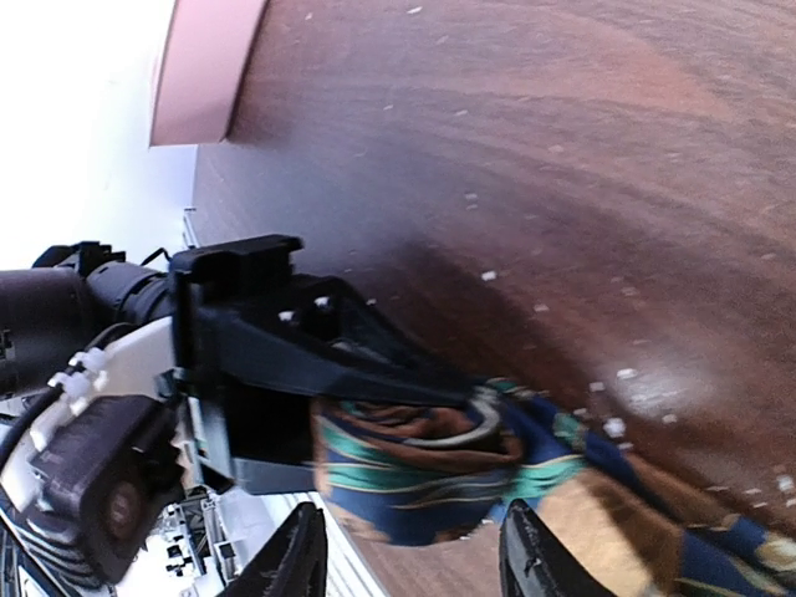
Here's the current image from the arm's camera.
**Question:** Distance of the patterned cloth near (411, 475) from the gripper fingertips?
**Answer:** 0.014 meters

